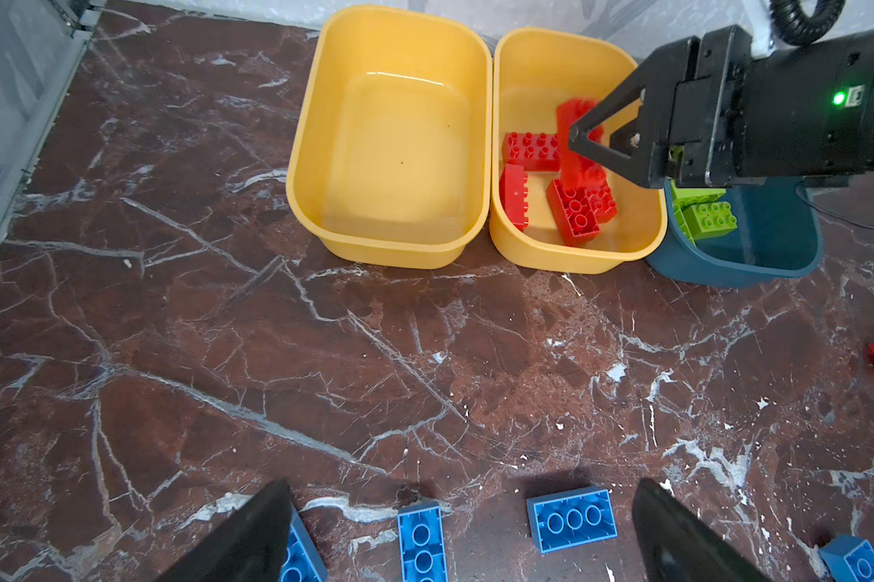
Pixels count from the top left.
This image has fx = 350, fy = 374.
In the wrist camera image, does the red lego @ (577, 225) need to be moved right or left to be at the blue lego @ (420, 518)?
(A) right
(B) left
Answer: (B) left
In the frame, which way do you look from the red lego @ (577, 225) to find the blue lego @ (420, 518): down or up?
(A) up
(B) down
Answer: (B) down
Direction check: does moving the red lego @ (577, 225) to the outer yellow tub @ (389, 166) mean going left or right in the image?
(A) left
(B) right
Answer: (A) left
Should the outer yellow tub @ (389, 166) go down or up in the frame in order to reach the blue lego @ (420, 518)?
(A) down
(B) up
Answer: (A) down
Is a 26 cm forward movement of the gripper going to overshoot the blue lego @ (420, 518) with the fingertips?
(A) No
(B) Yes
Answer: (B) Yes
